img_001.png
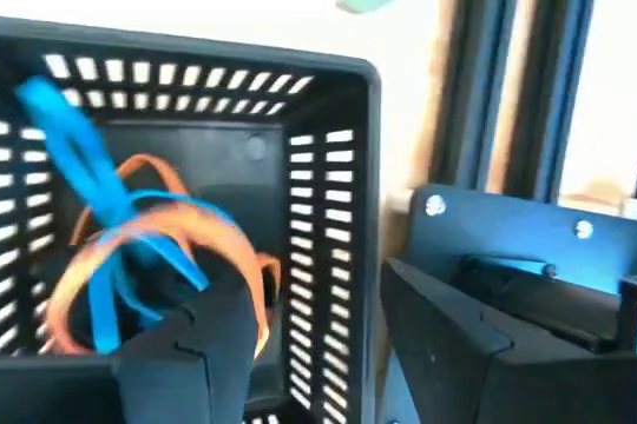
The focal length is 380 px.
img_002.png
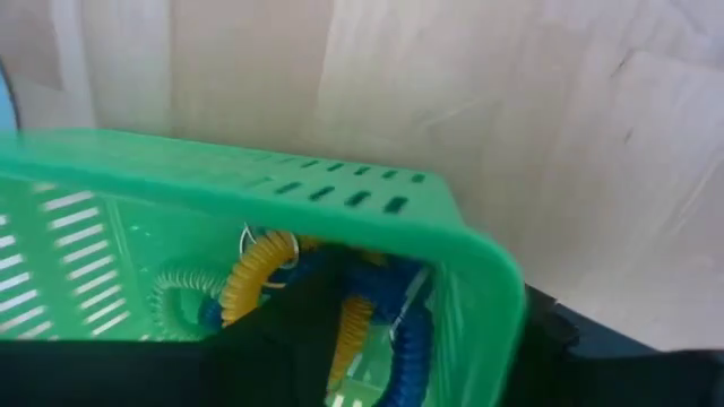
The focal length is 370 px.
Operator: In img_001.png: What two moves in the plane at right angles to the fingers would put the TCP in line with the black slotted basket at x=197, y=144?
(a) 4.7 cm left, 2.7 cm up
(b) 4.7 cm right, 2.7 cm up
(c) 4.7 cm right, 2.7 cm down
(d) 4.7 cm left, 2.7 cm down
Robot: (a) 4.7 cm left, 2.7 cm up
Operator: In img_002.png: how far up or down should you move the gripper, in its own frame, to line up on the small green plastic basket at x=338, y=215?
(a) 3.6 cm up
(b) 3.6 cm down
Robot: (a) 3.6 cm up
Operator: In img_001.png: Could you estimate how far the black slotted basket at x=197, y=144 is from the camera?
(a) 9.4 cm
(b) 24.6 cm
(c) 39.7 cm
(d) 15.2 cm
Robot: (d) 15.2 cm
